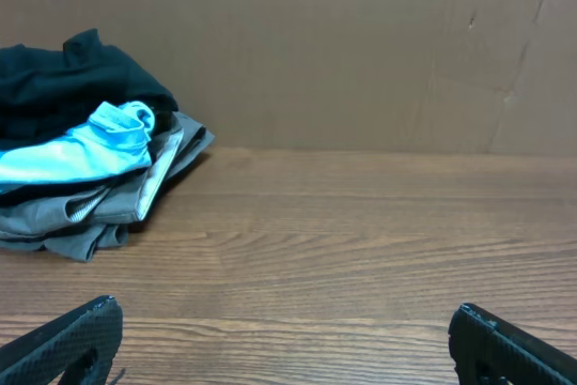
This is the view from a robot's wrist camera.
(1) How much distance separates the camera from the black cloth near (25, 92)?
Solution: roughly 325 millimetres
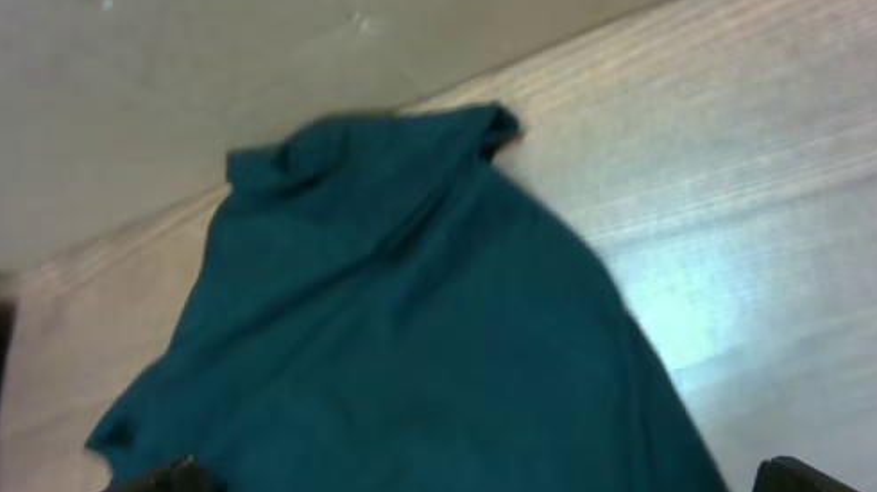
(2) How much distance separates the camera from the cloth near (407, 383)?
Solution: roughly 442 millimetres
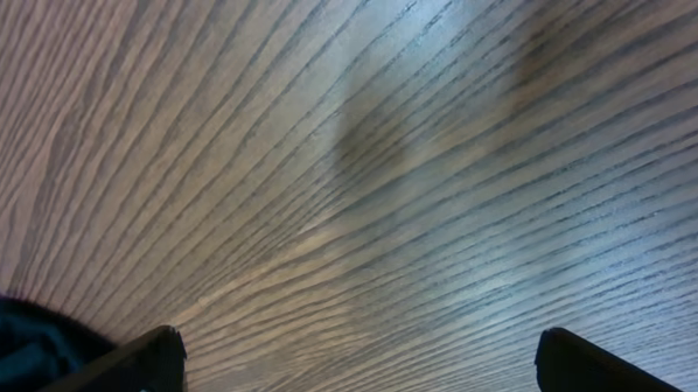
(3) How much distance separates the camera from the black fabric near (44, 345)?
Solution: roughly 307 millimetres
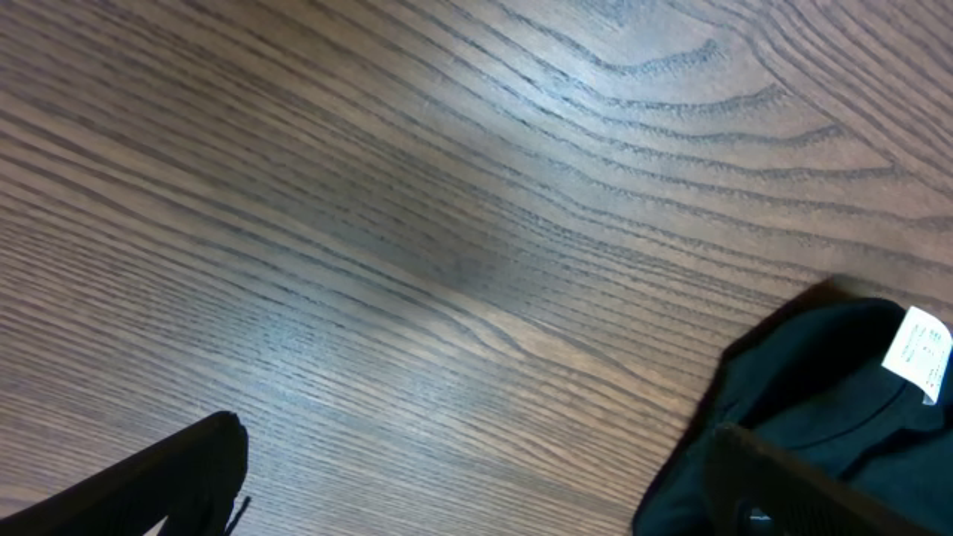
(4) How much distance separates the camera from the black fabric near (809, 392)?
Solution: roughly 211 millimetres
